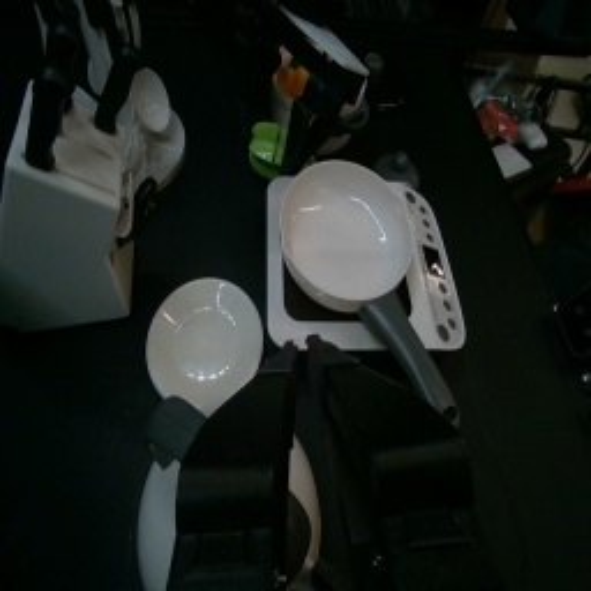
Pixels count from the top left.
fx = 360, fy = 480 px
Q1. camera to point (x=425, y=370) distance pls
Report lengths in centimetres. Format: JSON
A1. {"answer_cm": 32}

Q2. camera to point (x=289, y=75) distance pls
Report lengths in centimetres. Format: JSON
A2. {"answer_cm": 44}

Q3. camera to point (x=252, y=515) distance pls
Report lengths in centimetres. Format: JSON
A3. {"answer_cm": 7}

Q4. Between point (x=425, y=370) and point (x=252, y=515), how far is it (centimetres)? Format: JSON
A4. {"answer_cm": 28}

